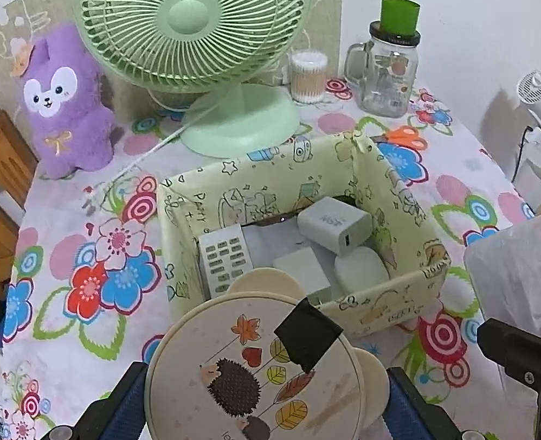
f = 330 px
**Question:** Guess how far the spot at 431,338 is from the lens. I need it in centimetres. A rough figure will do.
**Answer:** Around 27cm.

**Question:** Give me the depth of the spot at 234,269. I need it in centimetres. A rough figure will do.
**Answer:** Around 30cm.

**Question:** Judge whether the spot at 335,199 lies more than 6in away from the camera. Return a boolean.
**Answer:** True

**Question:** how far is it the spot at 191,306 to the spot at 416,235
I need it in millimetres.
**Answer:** Around 178mm.

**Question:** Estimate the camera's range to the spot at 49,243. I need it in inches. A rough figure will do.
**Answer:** Around 15in.

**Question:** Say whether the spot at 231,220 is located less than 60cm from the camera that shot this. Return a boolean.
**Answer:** True

